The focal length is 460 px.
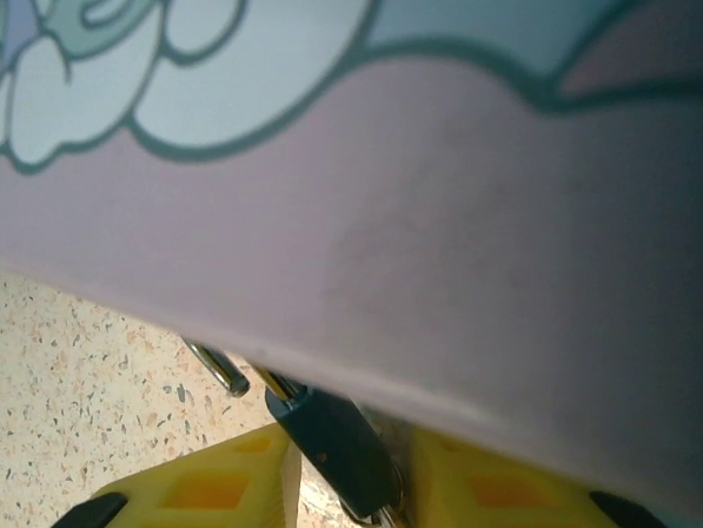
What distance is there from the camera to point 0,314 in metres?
0.182

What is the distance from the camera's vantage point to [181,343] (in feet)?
0.427

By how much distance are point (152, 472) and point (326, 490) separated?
47 millimetres

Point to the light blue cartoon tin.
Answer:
[463, 198]

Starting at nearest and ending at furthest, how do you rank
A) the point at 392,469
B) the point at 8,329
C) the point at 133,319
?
the point at 392,469 < the point at 133,319 < the point at 8,329

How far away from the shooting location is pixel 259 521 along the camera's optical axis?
0.060 metres

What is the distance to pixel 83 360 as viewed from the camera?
15.2 cm

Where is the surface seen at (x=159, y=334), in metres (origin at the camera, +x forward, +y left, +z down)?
(0.136, 0.057, 0.021)

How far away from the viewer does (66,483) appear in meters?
0.149

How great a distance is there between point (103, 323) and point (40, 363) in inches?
1.53

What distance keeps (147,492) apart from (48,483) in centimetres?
12.5

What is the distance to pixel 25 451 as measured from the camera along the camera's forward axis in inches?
6.41

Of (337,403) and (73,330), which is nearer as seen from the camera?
(337,403)

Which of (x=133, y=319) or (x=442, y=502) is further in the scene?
(x=133, y=319)

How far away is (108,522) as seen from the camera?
0.186ft

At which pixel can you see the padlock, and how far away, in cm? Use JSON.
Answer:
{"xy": [333, 448], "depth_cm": 8.0}

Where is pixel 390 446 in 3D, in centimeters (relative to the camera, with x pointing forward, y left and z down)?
(9.8, -0.8, 3.9)

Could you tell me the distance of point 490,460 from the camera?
72mm

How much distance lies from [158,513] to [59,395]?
0.125m
